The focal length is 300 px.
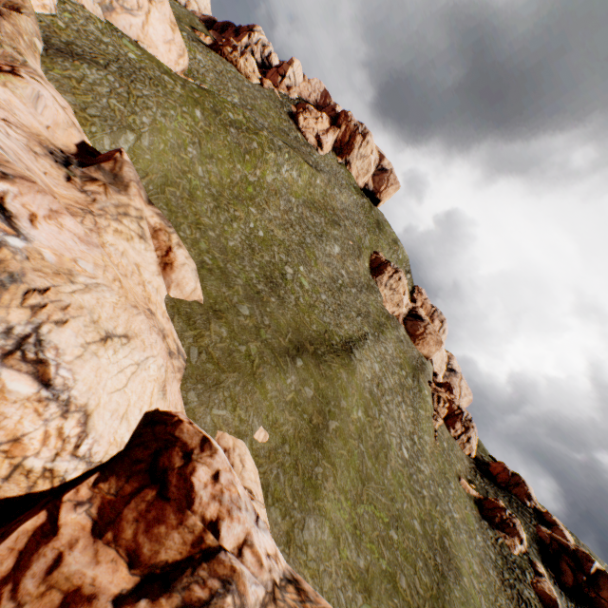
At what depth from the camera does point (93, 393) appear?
355 inches

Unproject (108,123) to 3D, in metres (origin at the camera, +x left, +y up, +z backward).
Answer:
(14.81, 13.66, -23.06)

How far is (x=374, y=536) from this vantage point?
70.6 feet

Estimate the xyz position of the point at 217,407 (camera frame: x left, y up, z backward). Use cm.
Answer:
(499, -591, -1744)

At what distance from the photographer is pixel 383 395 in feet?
119

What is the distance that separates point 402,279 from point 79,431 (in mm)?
63543

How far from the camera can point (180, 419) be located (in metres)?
11.3

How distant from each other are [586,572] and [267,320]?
51.5 metres

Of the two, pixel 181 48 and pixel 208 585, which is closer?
pixel 208 585

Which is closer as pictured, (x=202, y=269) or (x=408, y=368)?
(x=202, y=269)

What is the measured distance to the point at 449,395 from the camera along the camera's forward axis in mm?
56125

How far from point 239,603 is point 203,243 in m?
25.0

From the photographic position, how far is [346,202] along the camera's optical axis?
232 ft

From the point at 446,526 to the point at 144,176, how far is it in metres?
43.3

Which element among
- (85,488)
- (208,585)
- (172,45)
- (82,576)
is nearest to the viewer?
(82,576)

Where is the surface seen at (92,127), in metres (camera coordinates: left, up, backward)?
(15.21, 12.68, -21.88)

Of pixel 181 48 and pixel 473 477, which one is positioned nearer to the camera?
pixel 181 48

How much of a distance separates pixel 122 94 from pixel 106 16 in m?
13.3

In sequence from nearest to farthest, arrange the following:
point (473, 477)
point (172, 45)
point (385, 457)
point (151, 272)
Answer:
point (151, 272) → point (385, 457) → point (172, 45) → point (473, 477)

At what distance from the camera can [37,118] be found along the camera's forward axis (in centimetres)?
1775

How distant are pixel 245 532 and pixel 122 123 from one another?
2882cm

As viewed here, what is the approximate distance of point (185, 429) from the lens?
36.1 feet

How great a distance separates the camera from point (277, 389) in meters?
22.5
